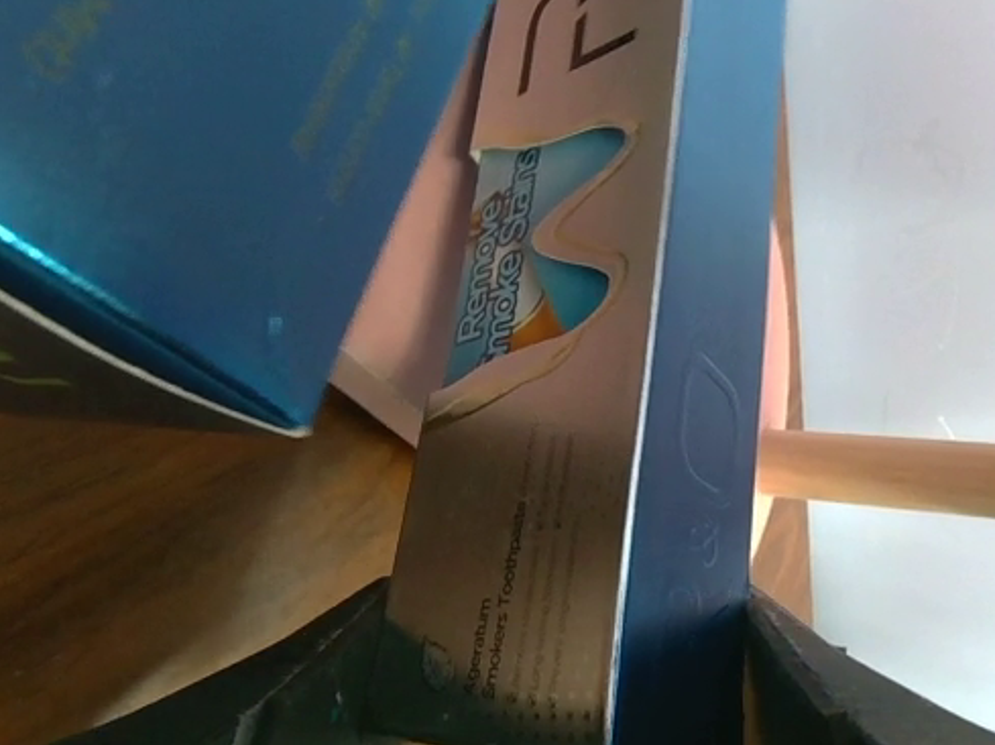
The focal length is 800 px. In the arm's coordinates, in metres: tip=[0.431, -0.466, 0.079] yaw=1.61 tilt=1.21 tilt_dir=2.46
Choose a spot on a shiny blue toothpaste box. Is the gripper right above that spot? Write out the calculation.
Shiny blue toothpaste box: at (184, 149)
Spot straight below the gripper: (340, 566)
Gap right in the picture: about -0.087 m
Gap up in the picture: about 0.053 m
Picture right, in the arm's axes = (cos(yaw), sin(yaw)) = (cos(1.61), sin(1.61)) = (-0.039, 0.999)
Picture up, in the arm's axes = (-sin(yaw), cos(yaw)) = (-0.999, -0.039)
Move = gap right * picture right + gap up * picture up = -0.087 * (-0.039, 0.999) + 0.053 * (-0.999, -0.039) = (-0.050, -0.089) m
Goal = tip + move = (0.431, -0.466) + (-0.050, -0.089) = (0.381, -0.555) m
Distance to move = sqrt((-0.050)^2 + (-0.089)^2) = 0.102 m
Lined up (within 0.02 m)? 0.102 >= 0.02, so no
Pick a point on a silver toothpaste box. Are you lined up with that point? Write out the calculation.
Silver toothpaste box: at (568, 587)
Spot straight below the gripper: (340, 566)
Gap right in the picture: about -0.033 m (measured parallel to the ground, though from here the point appears right of the landing spot)
Gap up in the picture: about 0.010 m (measured parallel to the ground, though from here the point appears below the landing spot)
Picture right, in the arm's axes = (cos(yaw), sin(yaw)) = (cos(1.61), sin(1.61)) = (-0.039, 0.999)
Picture up, in the arm's axes = (-sin(yaw), cos(yaw)) = (-0.999, -0.039)
Move = gap right * picture right + gap up * picture up = -0.033 * (-0.039, 0.999) + 0.010 * (-0.999, -0.039) = (-0.009, -0.033) m
Goal = tip + move = (0.431, -0.466) + (-0.009, -0.033) = (0.422, -0.499) m
Distance to move = sqrt((-0.009)^2 + (-0.033)^2) = 0.034 m
Lined up (within 0.02 m)? 0.034 >= 0.02, so no
